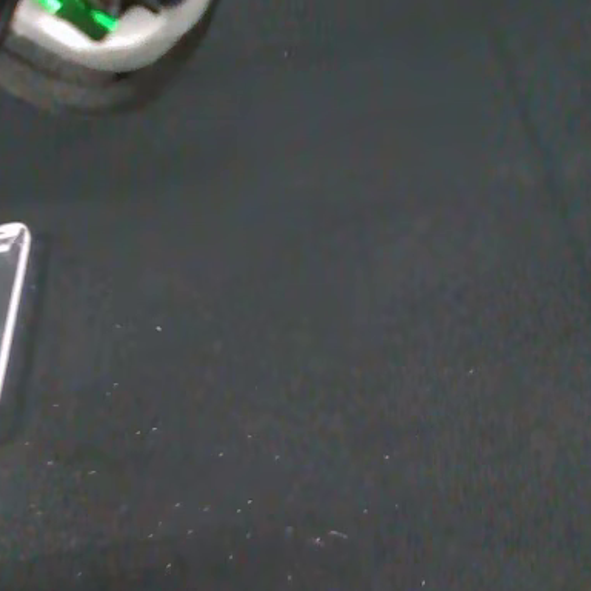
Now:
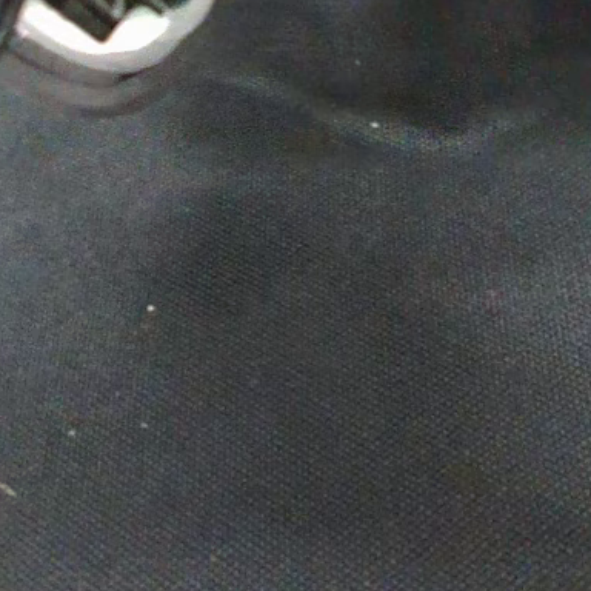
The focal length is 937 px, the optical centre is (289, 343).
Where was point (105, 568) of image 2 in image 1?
[394, 559]
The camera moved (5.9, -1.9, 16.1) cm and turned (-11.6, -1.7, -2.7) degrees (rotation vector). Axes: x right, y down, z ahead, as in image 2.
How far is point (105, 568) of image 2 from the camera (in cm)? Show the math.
In image 1: (394, 559)
Lens distortion: small
With the camera's turn undone = (394, 559) rotated by (11.6, 1.7, 2.7) degrees = (414, 371)
Disparity in x = 414 - 105 = 309 px
Pixels from centre = 414 - 289 = 125 px
Depth = (focal length × move right - pixels from centre × move ahead) / disparity = (937 × 5.9 - 125 × 16.1) / 309 = (5528.3 - 2012.5) / 309 = 3515.8 / 309 = 11.4 cm
